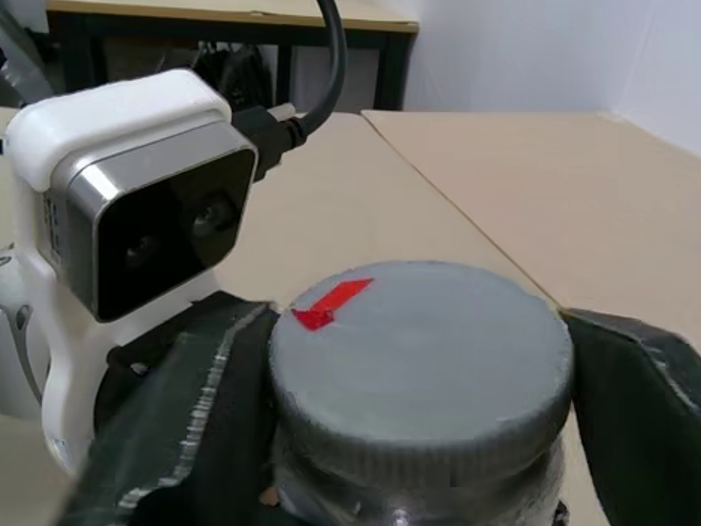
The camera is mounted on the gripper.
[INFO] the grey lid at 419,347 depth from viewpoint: 3.5 in.
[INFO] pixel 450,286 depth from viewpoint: 4.0 in.
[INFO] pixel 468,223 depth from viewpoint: 18.9 in.
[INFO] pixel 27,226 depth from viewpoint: 4.7 in.
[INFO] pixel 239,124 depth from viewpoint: 5.9 in.
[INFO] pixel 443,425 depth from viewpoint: 3.0 in.
